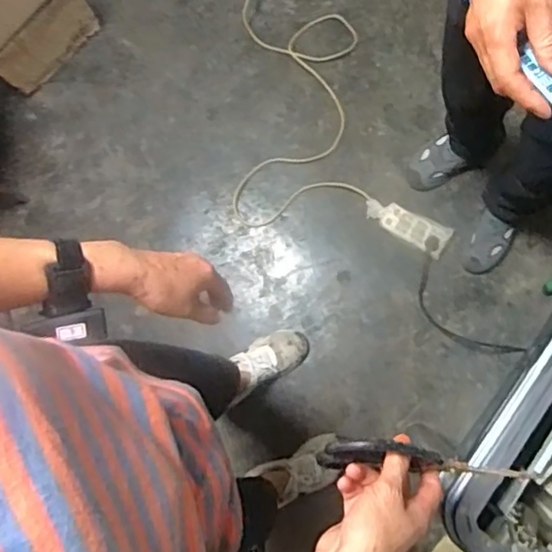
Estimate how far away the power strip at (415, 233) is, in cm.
155.1
